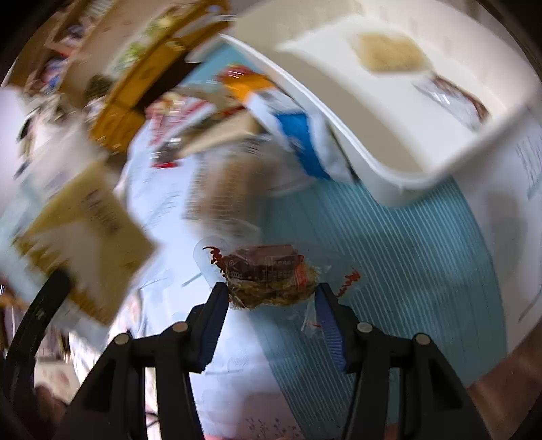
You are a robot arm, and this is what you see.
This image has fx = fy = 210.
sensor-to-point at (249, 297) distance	0.11 m
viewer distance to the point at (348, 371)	0.06 m
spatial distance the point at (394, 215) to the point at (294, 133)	0.10 m
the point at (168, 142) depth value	0.22 m
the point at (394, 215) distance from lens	0.14 m
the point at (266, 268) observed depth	0.11 m
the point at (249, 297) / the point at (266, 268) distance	0.02 m
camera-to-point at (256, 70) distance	0.24 m
